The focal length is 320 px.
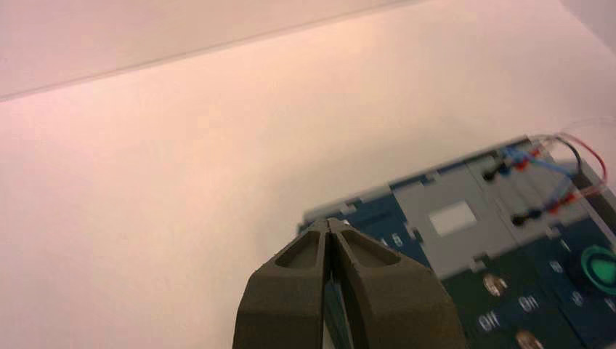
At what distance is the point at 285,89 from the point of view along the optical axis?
509 mm

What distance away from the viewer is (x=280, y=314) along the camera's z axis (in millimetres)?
70

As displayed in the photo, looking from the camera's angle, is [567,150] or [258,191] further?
[567,150]

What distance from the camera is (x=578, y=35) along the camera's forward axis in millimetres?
604

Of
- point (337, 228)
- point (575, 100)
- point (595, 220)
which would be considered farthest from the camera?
point (575, 100)

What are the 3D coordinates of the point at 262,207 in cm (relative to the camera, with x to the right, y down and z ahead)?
(-5.9, 4.2, 42.0)

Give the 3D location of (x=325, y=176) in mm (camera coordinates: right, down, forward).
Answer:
(25, 0, 445)

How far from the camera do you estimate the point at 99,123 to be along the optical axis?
46.3cm

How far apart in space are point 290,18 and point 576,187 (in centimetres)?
48.8

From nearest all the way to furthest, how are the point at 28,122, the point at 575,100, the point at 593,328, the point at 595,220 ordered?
the point at 593,328
the point at 595,220
the point at 28,122
the point at 575,100

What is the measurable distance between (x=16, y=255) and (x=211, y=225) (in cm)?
23.2

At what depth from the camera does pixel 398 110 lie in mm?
503

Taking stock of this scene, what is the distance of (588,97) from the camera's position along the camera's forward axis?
0.536 meters

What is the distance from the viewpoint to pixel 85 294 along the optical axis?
0.362 metres

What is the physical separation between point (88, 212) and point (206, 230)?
0.156 metres

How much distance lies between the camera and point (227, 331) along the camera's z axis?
353 mm

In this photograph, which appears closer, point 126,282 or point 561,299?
point 561,299

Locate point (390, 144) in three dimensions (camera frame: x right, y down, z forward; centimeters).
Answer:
(12.5, -4.8, 47.4)

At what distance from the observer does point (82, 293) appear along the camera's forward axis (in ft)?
1.190

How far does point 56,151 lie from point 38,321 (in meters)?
0.223

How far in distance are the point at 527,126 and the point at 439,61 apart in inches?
7.07

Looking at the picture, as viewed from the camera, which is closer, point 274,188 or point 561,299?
point 561,299

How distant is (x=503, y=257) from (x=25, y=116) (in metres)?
0.656
